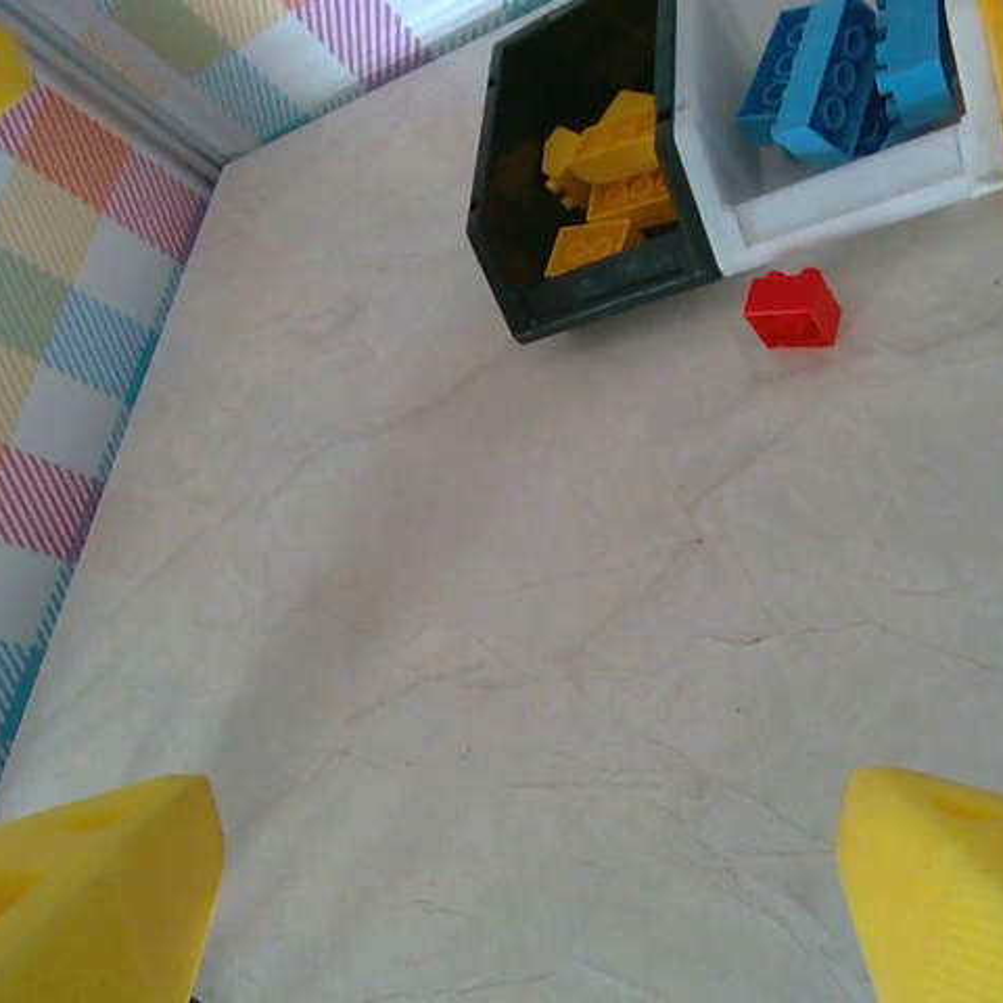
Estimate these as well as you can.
> Quick check: how far is the loose red lego at column 792, row 308 from the white bin at column 857, row 199? (in cm) Roughly is fine. Tell me briefly.
approx 5 centimeters
> How wide does the hand have to open to take the loose red lego at column 792, row 308? (in cm) Roughly is fine. Answer in a sentence.
I'd estimate 4 centimeters.
> How far is the white bin at column 857, row 199 from where the picture was taken? (in cm) Roughly is fine. Answer in a sentence.
Its depth is about 34 centimeters.
